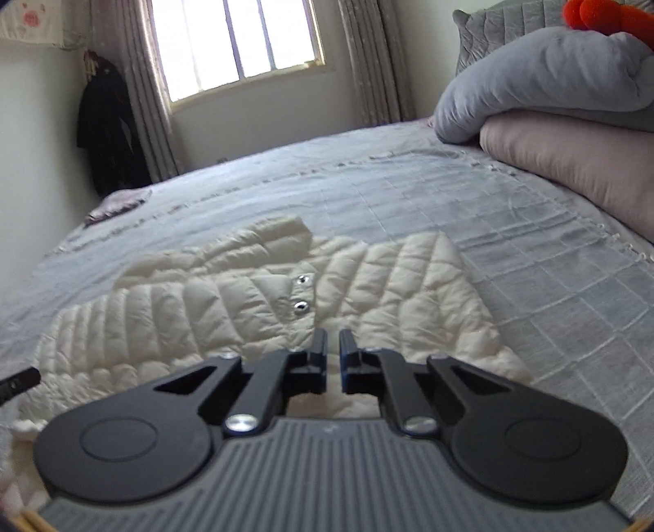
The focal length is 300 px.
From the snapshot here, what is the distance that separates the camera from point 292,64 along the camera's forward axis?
84.56 inches

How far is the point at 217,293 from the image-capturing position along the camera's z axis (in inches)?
9.60

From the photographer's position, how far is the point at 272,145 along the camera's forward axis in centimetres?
229.6

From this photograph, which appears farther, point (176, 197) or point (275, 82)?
point (275, 82)

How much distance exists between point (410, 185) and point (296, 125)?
1973 mm

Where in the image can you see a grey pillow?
[531, 82]

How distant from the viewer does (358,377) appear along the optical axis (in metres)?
0.092

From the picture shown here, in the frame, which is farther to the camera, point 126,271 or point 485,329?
point 126,271

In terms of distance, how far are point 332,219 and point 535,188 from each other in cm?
38.9

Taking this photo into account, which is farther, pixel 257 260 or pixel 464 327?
pixel 257 260

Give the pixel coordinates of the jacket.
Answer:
(245, 311)

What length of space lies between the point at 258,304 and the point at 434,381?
0.178 m

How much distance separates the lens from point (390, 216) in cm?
47.5

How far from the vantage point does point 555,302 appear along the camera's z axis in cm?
23.8

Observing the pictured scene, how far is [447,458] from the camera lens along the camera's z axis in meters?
0.046

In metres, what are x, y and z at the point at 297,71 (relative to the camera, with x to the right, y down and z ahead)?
(-0.263, -1.539, 2.071)

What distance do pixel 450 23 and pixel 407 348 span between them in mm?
2043

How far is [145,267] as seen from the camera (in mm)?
353

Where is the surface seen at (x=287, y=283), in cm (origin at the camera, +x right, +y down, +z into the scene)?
(-3.7, 1.7, 26.3)
